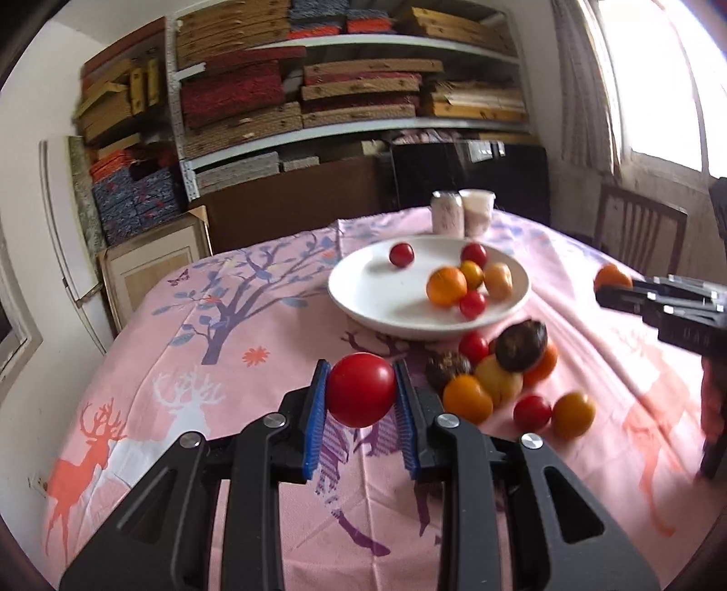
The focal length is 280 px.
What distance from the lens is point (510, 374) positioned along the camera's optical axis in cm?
18.9

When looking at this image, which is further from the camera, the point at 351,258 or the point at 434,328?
the point at 351,258

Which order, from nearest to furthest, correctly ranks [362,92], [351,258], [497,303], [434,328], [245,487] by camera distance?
1. [245,487]
2. [434,328]
3. [497,303]
4. [351,258]
5. [362,92]

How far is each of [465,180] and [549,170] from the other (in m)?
0.67

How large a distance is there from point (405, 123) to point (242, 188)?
0.82 metres

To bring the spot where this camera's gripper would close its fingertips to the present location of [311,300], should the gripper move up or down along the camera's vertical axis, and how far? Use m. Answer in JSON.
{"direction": "up", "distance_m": 0.033}

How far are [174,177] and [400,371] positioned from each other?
144.2 cm

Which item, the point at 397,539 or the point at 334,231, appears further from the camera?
the point at 334,231

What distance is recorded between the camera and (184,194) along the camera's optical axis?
108.5cm

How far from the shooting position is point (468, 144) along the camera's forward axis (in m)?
1.12

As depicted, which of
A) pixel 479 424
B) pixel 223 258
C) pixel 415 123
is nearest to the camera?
pixel 479 424

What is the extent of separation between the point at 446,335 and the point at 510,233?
37.3 cm

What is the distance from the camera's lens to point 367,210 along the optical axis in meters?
1.24

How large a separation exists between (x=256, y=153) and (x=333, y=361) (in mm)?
1204

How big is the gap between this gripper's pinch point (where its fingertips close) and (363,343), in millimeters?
161

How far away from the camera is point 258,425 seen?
0.232 ft

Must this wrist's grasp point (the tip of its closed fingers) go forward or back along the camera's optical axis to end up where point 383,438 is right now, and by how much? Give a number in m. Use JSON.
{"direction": "forward", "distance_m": 0.064}

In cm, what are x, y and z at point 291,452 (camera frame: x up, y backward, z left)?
(-4.1, -6.6, 1.8)

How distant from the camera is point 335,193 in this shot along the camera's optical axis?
1190 mm

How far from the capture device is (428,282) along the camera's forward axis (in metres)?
0.31

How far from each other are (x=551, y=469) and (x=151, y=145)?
1925mm

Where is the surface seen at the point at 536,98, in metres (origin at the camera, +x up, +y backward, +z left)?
(1.226, -1.114, -1.080)

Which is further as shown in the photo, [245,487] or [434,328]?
[434,328]

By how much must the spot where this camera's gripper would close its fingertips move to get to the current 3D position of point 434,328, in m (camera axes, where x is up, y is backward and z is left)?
(0.009, -0.110, -0.066)

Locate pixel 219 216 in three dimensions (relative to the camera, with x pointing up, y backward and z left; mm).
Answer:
(377, -1112, 631)

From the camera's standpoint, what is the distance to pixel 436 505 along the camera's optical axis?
0.458ft

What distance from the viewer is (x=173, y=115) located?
2.752 ft
